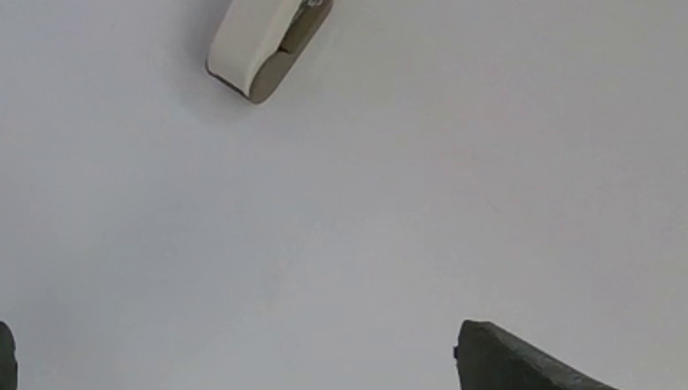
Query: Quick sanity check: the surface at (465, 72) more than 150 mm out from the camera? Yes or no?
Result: Yes
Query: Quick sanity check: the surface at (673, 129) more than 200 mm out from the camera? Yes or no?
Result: Yes
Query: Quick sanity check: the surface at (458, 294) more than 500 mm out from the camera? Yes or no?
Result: No
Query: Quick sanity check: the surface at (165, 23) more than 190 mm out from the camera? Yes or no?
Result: Yes
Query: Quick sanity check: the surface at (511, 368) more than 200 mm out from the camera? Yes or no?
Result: No
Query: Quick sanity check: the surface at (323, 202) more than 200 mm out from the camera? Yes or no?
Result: Yes
